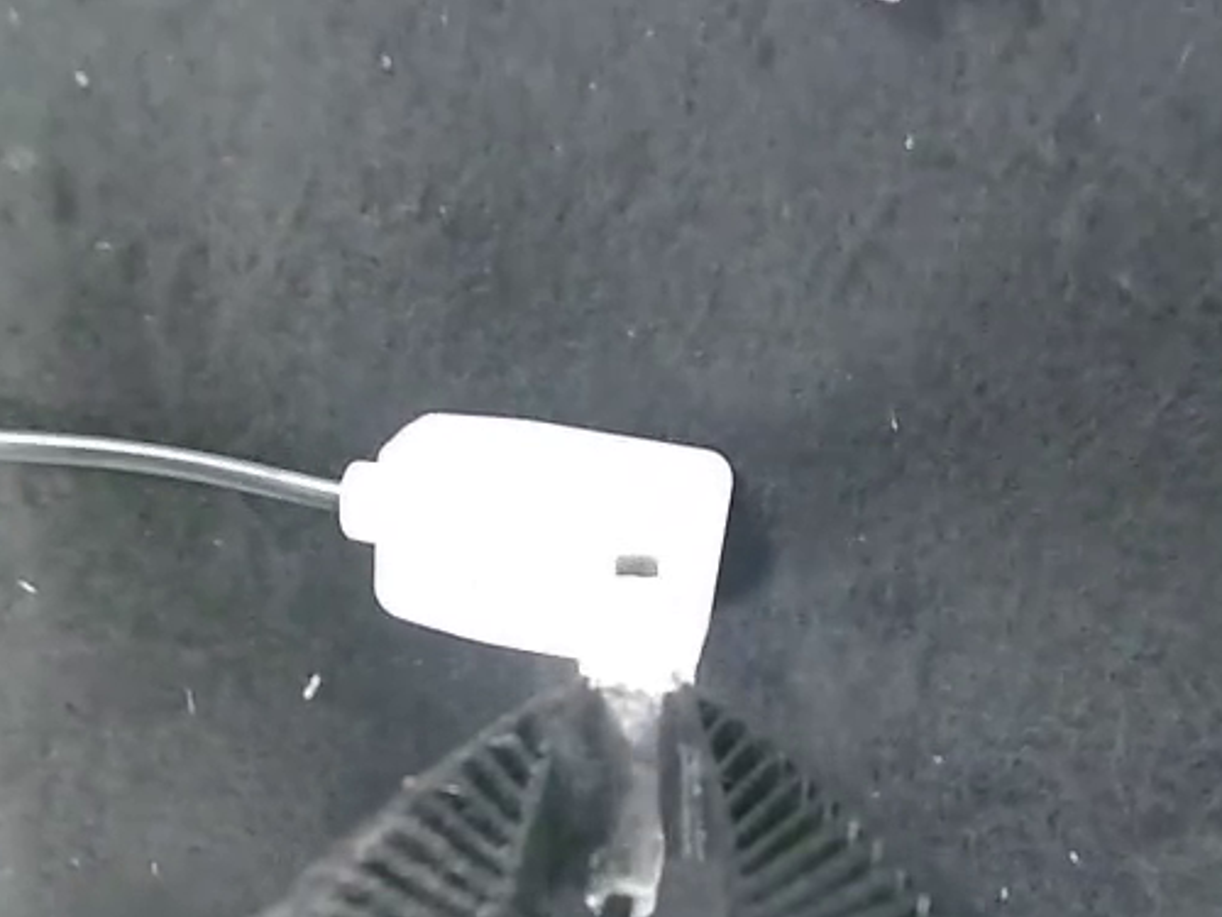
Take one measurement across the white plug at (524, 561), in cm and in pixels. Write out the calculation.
Physical size ≈ 3.2 cm
Edge pixels: (511, 647), (547, 425)
Size in pixels = sqrt((547 - 511)^2 + (647 - 425)^2) = 225 px
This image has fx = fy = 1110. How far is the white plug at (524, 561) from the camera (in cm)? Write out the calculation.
Depth = focal length * physical size / size in pixels = 1110 * 3.2 / 225 = 15.8 cm
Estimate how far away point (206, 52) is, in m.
0.149
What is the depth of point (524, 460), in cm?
15.5
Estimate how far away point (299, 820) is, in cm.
20.0
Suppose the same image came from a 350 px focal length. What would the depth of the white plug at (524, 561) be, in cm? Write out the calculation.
Depth = focal length * physical size / size in pixels = 350 * 3.2 / 225 = 5.0 cm
